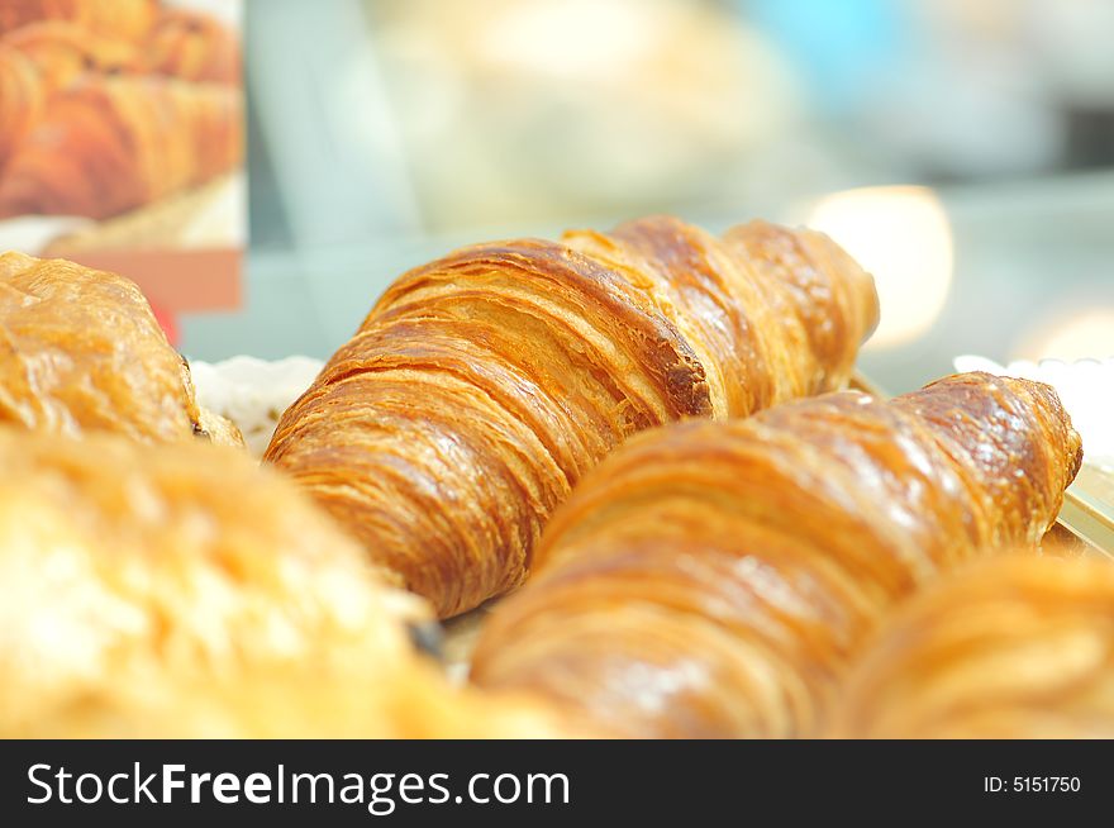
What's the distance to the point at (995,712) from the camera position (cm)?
Close to 28.8 centimetres.
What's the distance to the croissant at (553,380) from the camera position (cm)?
Close to 38.1 centimetres.
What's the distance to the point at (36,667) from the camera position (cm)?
Close to 28.3 centimetres.
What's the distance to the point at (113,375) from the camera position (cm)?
Close to 34.7 centimetres.
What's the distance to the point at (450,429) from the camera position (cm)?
Close to 37.1 centimetres.
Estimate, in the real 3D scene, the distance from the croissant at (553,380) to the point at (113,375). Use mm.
Roughly 89 millimetres in a straight line.
